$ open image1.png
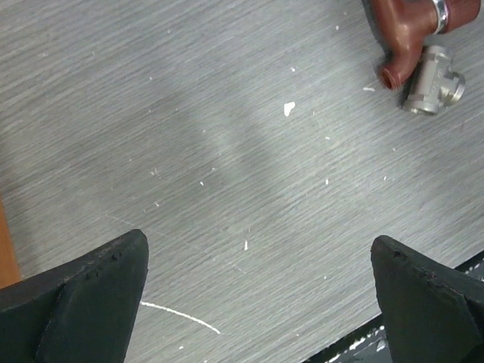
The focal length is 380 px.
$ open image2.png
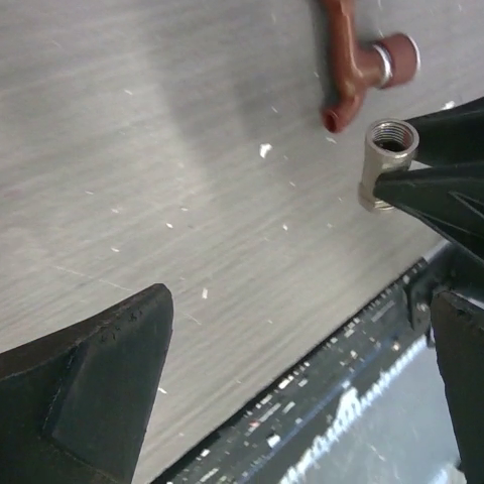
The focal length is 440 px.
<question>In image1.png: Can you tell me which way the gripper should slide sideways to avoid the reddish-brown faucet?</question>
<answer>left</answer>
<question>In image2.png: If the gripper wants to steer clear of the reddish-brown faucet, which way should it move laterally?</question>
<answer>left</answer>
